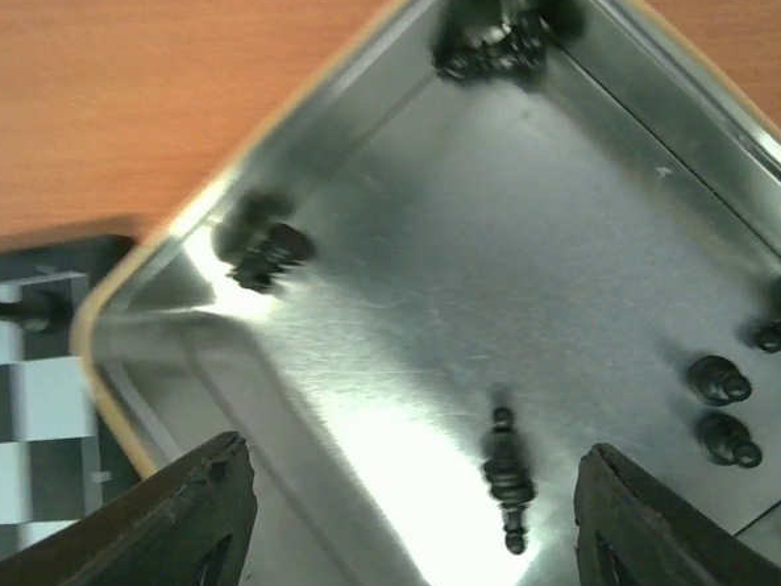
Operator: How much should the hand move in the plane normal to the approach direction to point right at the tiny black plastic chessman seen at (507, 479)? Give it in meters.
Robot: 0.029 m right, then 0.061 m down
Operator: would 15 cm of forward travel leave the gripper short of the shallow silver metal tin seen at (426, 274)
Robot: nope
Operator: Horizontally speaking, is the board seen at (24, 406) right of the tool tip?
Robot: nope
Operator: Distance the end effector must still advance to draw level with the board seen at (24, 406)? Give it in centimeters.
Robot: 8.7 cm
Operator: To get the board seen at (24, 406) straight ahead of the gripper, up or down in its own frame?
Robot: down
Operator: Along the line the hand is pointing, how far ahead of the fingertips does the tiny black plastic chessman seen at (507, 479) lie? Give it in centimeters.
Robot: 5.0 cm
